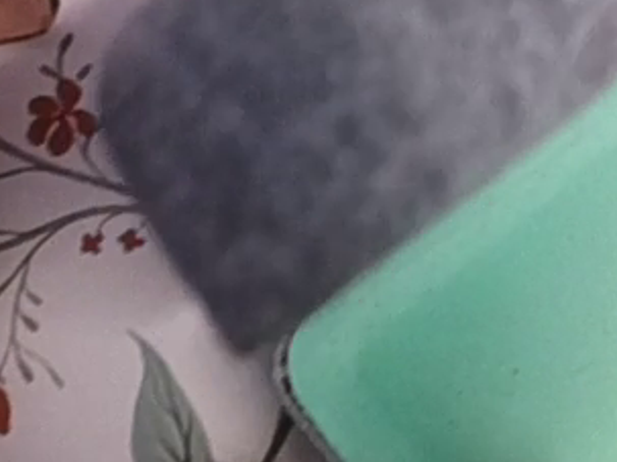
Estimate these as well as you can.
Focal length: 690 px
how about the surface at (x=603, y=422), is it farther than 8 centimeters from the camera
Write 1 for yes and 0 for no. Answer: 1
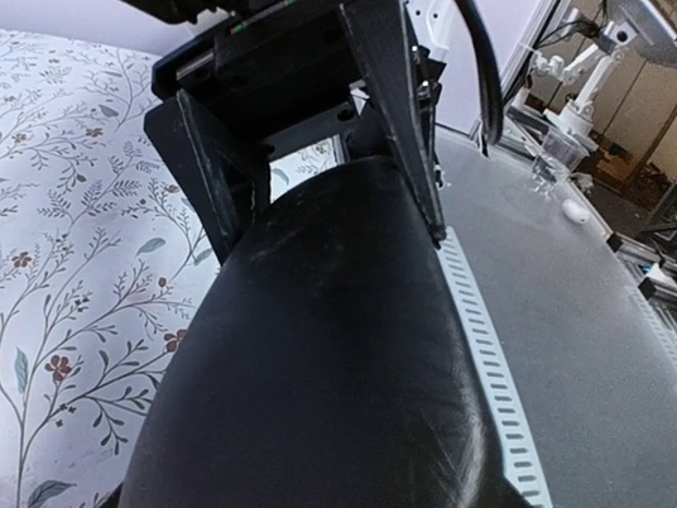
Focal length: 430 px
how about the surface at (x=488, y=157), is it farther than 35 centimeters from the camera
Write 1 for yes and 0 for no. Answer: 1
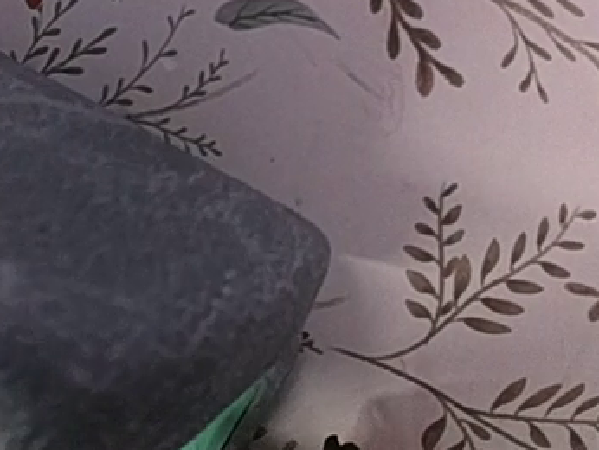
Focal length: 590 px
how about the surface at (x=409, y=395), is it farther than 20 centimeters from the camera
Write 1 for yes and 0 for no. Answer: 0
